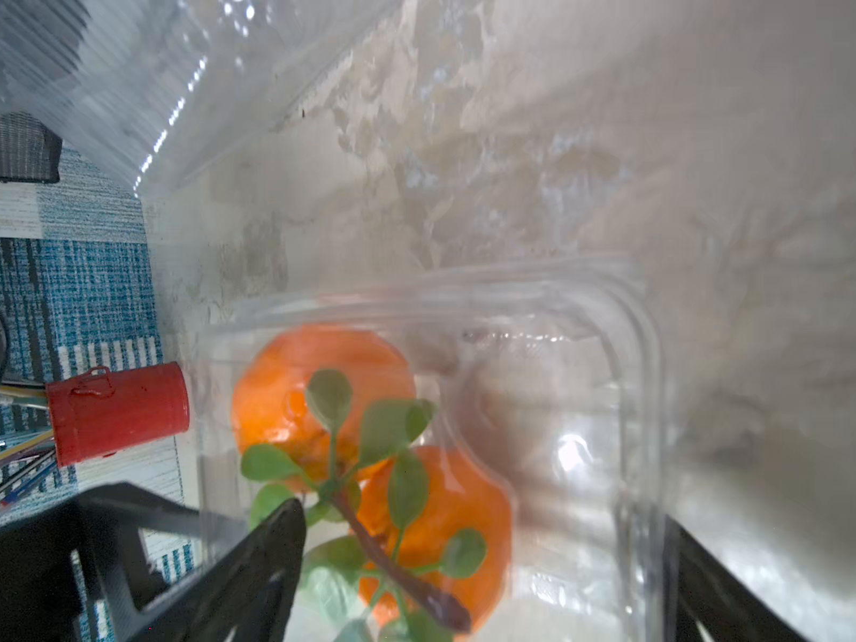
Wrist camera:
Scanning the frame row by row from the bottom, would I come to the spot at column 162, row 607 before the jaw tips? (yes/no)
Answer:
Yes.
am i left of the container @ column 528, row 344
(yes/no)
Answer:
Yes
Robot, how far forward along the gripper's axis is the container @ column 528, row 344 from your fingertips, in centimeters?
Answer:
That'd be 5.4 centimeters.
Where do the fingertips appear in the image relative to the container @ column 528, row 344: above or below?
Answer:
The fingertips appear below the container @ column 528, row 344 in the image.
